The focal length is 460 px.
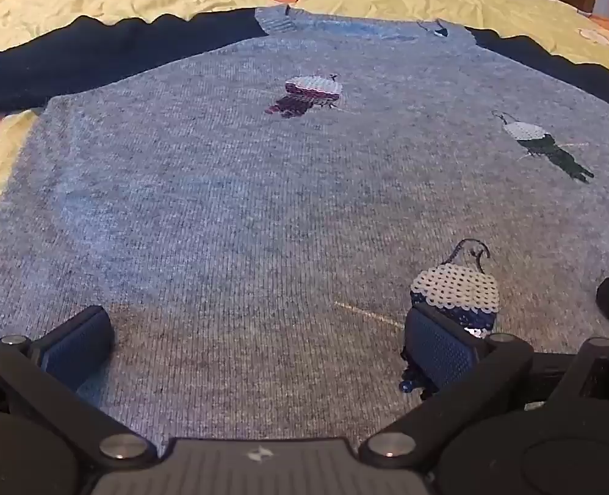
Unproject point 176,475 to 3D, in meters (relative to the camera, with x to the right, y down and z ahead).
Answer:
(-0.017, 0.032, 0.056)

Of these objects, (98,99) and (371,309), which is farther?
(98,99)

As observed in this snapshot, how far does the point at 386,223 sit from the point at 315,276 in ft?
0.142

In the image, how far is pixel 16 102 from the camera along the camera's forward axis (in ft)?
0.773

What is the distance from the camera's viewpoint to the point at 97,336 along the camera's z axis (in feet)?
0.406

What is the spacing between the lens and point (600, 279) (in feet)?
0.562

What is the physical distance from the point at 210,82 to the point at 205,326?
0.182m

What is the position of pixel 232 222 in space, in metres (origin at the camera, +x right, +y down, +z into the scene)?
(-0.028, -0.010, 0.179)

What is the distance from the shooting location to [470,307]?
159 millimetres

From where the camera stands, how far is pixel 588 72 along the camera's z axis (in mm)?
353

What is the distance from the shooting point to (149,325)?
0.464ft

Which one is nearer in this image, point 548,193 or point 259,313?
point 259,313

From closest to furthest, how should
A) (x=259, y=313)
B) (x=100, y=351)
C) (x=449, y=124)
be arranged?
(x=100, y=351) → (x=259, y=313) → (x=449, y=124)

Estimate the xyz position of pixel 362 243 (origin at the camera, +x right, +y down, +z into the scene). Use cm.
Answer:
(2.3, -0.2, 17.8)

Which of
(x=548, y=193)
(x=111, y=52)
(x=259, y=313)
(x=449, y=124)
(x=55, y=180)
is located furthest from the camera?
(x=111, y=52)

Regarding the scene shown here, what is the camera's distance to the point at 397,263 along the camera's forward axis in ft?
0.563

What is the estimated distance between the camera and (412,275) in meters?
0.168

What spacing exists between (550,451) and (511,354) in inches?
1.28

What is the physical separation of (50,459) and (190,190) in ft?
0.491

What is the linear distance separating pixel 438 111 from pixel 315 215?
0.134 metres

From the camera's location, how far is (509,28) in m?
0.439

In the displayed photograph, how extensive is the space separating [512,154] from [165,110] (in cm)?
19.8

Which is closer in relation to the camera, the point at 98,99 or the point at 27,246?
the point at 27,246
